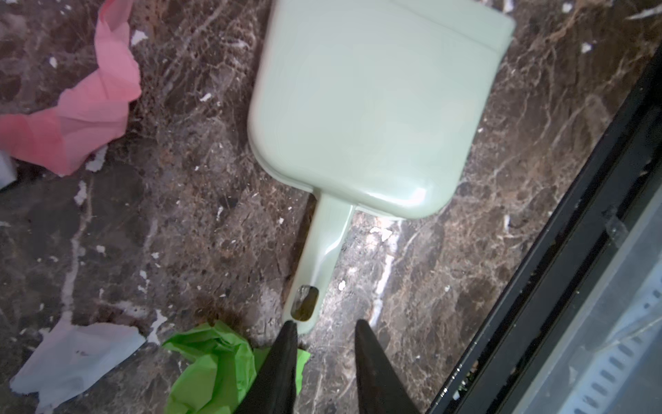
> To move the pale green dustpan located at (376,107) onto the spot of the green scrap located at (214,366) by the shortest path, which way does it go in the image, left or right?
Left
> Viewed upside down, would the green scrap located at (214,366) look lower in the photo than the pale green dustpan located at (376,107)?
No
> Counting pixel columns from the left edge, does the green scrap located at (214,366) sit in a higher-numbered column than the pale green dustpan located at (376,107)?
No
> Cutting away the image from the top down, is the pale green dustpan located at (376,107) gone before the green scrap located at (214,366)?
Yes
